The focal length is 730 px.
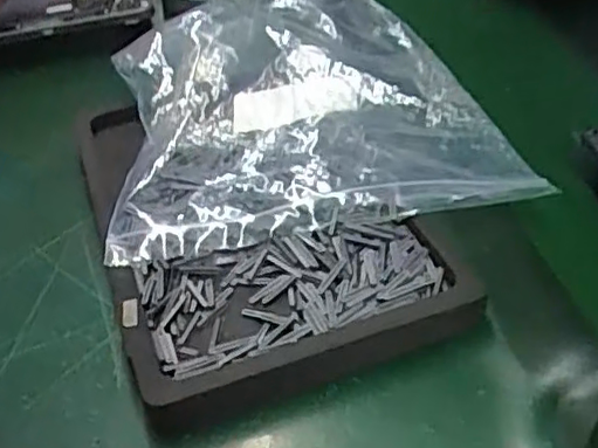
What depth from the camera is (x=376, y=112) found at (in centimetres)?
41.8

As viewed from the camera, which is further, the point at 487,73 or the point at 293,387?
the point at 487,73

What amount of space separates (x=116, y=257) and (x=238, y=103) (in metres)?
0.158

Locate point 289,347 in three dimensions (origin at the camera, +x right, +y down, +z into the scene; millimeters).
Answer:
(-4, 52, 303)

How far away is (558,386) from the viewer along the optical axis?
0.298 metres

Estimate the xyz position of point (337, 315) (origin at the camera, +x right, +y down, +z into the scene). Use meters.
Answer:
(0.017, 0.040, 0.319)

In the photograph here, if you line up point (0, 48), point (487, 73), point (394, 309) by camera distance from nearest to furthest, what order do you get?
point (394, 309)
point (0, 48)
point (487, 73)

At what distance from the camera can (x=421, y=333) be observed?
1.025 feet

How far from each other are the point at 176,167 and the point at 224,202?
0.160ft

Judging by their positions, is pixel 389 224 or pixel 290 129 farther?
pixel 290 129

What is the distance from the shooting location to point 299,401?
299mm

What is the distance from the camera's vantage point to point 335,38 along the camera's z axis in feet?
1.650

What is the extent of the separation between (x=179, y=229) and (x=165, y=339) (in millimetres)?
63

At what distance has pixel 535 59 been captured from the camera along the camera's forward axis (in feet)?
2.590

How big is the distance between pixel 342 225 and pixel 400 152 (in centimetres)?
6.2

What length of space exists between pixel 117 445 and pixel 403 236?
6.39 inches

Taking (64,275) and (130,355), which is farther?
(64,275)

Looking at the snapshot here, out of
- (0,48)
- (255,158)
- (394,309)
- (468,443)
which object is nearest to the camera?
(468,443)

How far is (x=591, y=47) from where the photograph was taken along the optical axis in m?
0.779

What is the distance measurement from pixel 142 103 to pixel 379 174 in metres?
0.160

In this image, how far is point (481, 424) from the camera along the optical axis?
28.7 cm

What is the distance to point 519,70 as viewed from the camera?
822 mm

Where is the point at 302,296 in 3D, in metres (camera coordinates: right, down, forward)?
(0.002, 0.033, 0.331)
